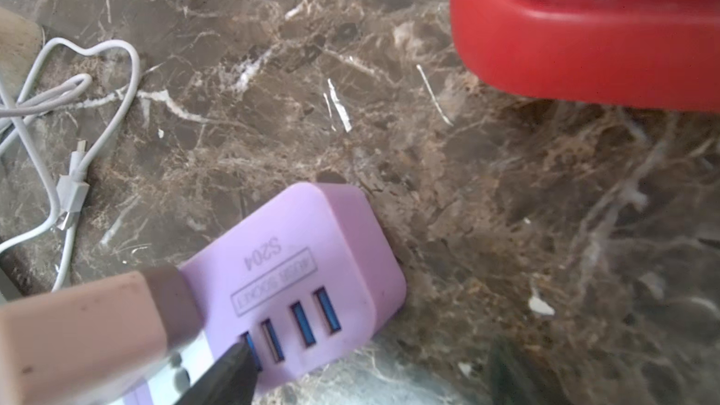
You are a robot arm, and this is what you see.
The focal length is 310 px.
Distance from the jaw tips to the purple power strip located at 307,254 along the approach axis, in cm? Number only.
1.3
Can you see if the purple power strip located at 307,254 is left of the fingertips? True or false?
true
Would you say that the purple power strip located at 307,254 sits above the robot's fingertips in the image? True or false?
true
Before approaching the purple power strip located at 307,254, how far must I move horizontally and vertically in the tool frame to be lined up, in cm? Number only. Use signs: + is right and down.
-2.1, -2.6
